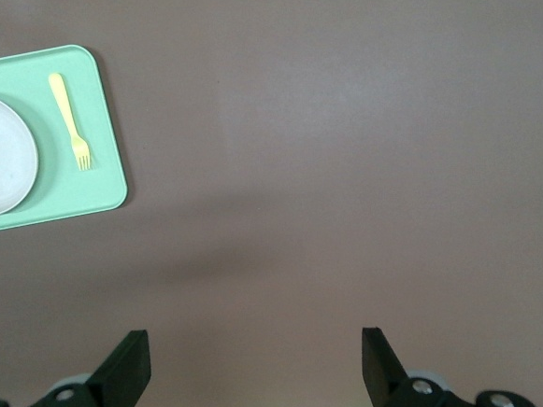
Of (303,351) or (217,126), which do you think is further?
(303,351)

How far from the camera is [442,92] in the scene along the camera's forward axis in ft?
1.883

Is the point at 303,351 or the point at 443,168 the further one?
the point at 303,351

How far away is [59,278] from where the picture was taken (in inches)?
25.18

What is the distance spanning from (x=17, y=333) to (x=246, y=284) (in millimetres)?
426

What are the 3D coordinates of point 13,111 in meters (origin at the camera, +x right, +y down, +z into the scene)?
(-0.411, -0.147, 0.581)

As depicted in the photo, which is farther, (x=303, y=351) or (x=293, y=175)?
(x=303, y=351)

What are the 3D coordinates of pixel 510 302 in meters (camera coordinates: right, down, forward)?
(0.429, 0.178, 0.632)

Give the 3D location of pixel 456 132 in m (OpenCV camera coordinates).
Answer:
(0.304, -0.118, 0.584)

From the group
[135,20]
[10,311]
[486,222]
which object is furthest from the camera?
[10,311]

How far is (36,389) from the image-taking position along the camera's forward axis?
67.6 cm

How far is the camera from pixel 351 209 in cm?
60.9

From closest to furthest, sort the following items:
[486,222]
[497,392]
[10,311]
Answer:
[497,392] < [486,222] < [10,311]

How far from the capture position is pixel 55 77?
0.575 metres

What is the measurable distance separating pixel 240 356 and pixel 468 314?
418 millimetres

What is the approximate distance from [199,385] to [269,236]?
1.026 ft

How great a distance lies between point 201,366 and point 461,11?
2.438 ft

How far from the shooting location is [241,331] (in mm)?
650

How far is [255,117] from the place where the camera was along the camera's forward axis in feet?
1.926

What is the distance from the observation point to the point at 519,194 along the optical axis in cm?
59.9

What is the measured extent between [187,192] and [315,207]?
0.216 metres

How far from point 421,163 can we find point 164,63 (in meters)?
0.450

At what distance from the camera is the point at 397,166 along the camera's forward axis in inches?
23.45
